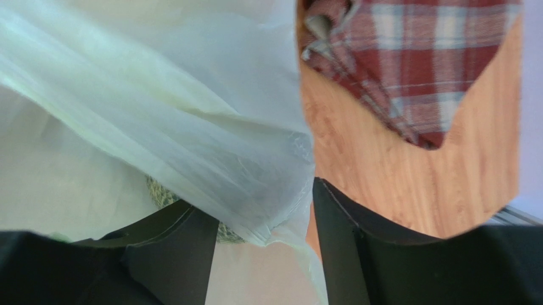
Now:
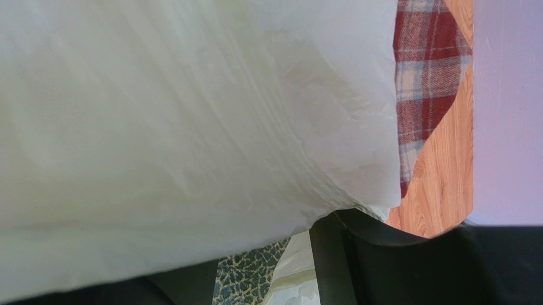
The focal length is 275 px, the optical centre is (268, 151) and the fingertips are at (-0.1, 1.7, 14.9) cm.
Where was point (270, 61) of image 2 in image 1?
out of view
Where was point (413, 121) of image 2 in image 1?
[454, 71]
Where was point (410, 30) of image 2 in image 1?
out of view
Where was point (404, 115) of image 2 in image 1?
[444, 64]
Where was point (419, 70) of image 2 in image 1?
[461, 18]
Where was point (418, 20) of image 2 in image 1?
out of view
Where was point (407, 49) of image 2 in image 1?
out of view
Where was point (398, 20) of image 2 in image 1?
out of view
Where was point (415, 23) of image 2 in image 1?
out of view
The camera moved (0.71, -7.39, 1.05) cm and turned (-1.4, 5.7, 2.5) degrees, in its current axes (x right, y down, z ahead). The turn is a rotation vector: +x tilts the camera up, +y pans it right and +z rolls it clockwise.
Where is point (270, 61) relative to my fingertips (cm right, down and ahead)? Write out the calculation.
Same point in image 1: out of view, so can't triangulate
Depth ≈ 16.6 cm
Right of the camera = (x − centre x) × depth ÷ focal length = (270 − 268) × 16.6 ÷ 275 = 0.1 cm
Down from the camera = (y − centre y) × depth ÷ focal length = (61 − 151) × 16.6 ÷ 275 = -5.4 cm
Offset = (right, down, depth) − fingertips = (0.1, -5.4, 16.6) − (-0.1, 1.7, 14.9) = (0.2, -7.1, 1.7) cm
Between the fingers? no
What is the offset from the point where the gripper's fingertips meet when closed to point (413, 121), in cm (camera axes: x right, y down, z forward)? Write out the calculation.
Same point in image 1: (454, 71)
Lens distortion: small
Without the rotation = (454, 71) rotated by (1.4, -5.7, -2.5) degrees = (414, 61)
Shift in y = 61 − 121 = -60 px
Pixels from centre = 61 − 151 = -90 px
Depth = (focal length × move down − pixels from centre × move ahead) ÷ shift = (275 × (-7.39) − (-90) × 1.05) ÷ (-60) = (-2032.25 − (-94.5)) ÷ (-60) = -1937.75 ÷ (-60) = 32.3 cm
Right of the camera ≈ 17.3 cm
Down from the camera ≈ -3.6 cm
Offset = (right, down, depth) − fingertips = (17.3, -3.6, 32.3) − (-0.1, 1.7, 14.9) = (17.4, -5.3, 17.4) cm
Between the fingers? no
